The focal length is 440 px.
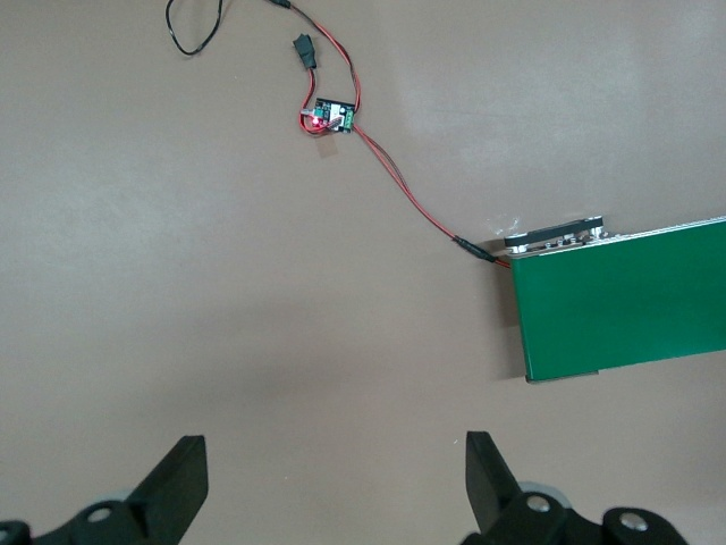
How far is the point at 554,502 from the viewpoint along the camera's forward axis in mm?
106

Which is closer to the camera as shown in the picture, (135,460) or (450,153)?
(450,153)

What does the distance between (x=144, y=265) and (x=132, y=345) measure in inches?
4.64

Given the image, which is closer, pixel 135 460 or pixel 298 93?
pixel 298 93

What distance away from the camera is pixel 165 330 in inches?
23.95

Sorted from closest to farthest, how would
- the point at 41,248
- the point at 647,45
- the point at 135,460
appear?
the point at 647,45, the point at 41,248, the point at 135,460

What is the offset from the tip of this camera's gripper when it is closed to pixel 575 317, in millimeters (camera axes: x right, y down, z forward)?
(251, -16, 340)

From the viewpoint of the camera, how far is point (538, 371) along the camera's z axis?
0.517m

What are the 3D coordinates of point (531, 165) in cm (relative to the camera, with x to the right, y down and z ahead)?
(20.6, -14.0, 54.7)

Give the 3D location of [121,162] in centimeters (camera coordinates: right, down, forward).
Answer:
(-32.2, -15.1, 57.4)

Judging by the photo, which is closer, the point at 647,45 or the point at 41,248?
the point at 647,45

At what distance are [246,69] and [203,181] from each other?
0.150m

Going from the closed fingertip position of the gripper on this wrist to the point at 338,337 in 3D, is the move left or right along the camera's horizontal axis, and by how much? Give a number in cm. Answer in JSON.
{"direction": "left", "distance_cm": 2.8}

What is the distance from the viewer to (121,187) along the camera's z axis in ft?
1.900

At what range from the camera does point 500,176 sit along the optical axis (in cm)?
55.1

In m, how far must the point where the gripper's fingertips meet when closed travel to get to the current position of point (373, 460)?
0.499

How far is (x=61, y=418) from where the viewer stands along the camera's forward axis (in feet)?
2.092

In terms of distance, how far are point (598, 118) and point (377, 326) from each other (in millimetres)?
379

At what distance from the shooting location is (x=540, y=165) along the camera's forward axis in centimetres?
54.6

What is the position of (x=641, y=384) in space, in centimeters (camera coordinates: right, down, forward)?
(36.9, 14.3, 58.5)

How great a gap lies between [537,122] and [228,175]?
395 mm

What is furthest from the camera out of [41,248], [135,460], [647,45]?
[135,460]

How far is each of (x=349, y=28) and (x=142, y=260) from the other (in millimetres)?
404

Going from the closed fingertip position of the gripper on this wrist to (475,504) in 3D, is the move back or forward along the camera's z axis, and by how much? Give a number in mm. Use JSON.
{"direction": "back", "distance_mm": 28}

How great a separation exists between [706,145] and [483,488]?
59.8 cm

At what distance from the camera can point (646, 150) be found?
53.6cm

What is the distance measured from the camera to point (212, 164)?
1.864ft
